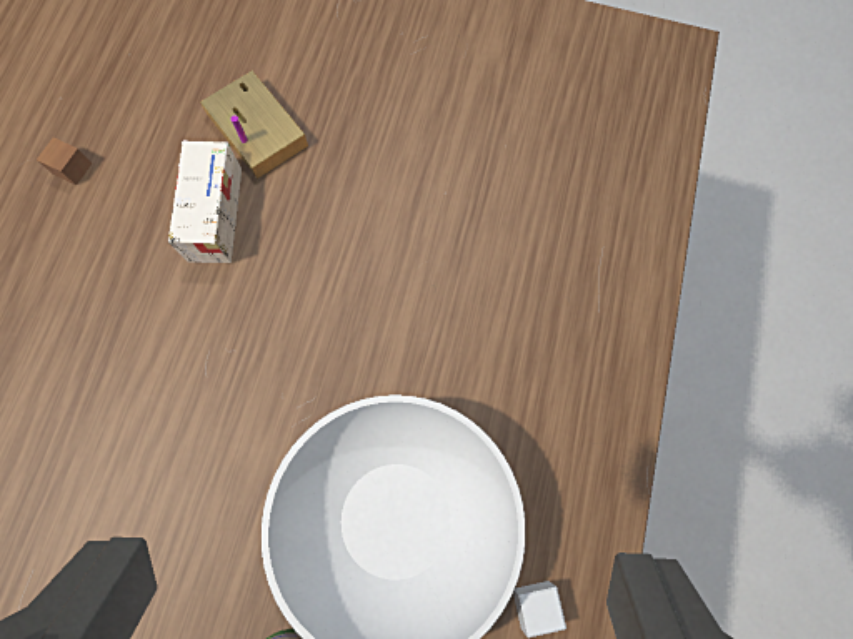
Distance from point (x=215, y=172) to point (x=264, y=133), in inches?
2.5
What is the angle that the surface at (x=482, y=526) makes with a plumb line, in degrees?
44
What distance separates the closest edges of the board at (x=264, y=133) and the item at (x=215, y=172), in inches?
0.2
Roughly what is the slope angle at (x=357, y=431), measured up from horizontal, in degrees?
55
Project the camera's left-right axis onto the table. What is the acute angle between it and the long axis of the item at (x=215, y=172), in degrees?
89
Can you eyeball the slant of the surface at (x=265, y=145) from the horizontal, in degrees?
1
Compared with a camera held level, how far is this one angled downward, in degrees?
74
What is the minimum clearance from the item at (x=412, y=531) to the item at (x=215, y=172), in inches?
6.5
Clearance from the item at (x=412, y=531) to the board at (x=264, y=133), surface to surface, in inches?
9.1
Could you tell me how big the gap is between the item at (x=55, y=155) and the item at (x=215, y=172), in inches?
3.7
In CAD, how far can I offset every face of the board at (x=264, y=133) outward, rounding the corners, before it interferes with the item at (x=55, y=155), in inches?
4.2
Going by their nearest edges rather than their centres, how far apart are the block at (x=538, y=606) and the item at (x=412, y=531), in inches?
0.9
